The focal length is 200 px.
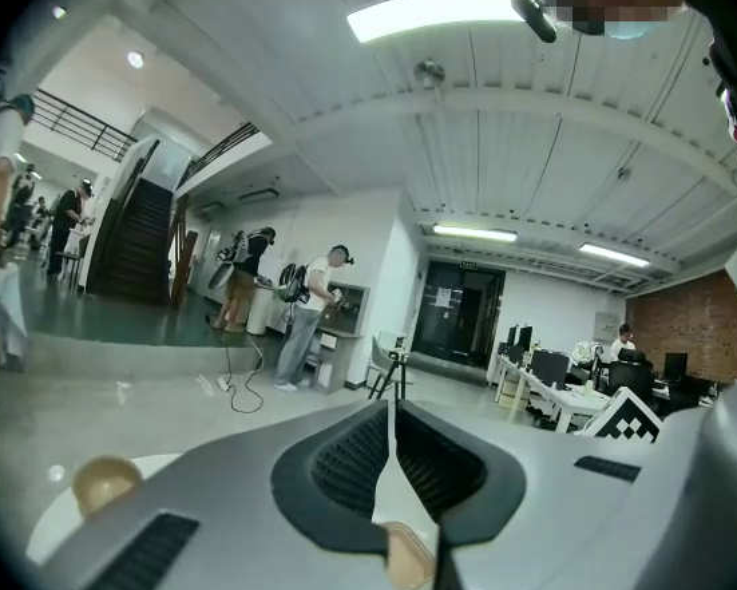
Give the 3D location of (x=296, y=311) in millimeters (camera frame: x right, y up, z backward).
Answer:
(-754, -164, -2084)

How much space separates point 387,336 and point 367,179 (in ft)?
7.837

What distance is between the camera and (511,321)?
159.21 inches

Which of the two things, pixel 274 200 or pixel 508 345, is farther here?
pixel 274 200

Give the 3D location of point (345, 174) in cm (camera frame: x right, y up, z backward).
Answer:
(-37.9, 185.4, -289.8)

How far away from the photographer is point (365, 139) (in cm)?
211.1

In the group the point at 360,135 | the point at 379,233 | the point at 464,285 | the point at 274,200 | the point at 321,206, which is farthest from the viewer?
the point at 464,285

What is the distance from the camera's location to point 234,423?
1246 mm

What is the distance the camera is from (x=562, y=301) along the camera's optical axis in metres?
3.569

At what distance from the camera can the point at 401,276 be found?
3380mm

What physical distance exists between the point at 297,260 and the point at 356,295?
4.550 feet

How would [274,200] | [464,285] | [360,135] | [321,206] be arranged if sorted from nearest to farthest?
[360,135] → [321,206] → [274,200] → [464,285]

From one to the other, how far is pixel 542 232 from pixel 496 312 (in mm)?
2312

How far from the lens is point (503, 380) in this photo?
292.4 centimetres

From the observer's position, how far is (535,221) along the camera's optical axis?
2518mm

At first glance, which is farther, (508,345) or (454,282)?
(454,282)

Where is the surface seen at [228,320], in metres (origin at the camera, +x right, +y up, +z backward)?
(-2.121, -0.369, -2.786)

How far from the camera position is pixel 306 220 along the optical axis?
3.475 m

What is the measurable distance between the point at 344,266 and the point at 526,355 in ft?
9.036

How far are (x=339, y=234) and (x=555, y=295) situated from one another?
498.7cm

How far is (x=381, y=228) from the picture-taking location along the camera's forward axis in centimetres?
280.6

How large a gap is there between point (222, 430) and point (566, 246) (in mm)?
5287

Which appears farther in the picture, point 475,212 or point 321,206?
point 321,206
